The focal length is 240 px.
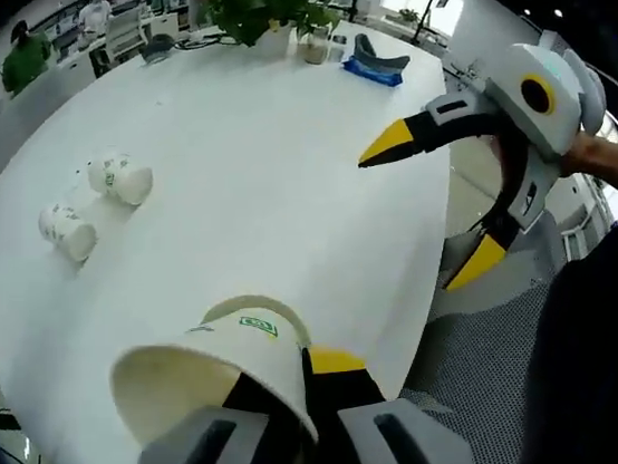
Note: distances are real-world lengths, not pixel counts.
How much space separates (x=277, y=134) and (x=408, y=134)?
0.263 m

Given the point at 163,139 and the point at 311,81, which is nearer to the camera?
the point at 163,139

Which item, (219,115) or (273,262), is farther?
(219,115)

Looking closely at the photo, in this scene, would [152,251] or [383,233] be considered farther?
[383,233]

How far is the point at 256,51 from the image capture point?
571mm

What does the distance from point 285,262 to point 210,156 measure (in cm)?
20.1

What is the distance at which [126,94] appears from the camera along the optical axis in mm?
411

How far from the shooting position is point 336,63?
1.969 feet

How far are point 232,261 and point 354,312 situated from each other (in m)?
0.146

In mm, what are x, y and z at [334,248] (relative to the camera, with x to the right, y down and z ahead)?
(30, 19, 280)

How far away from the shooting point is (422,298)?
265 mm

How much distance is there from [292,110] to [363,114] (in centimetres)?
15.0

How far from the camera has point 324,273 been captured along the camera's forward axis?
26.2cm

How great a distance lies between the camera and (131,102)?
391mm

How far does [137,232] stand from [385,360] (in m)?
0.337

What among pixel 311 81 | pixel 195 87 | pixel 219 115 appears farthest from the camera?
pixel 311 81

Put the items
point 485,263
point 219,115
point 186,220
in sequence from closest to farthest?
point 485,263, point 186,220, point 219,115

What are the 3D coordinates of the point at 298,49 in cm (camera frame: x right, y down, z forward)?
(-2.6, -57.1, 57.6)

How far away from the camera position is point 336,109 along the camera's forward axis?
0.436 m

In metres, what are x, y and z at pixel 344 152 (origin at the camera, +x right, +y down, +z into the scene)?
(0.058, -0.130, 0.368)

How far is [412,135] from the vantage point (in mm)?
152

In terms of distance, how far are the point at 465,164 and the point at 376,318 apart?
2.287m

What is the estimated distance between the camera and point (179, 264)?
0.237 metres
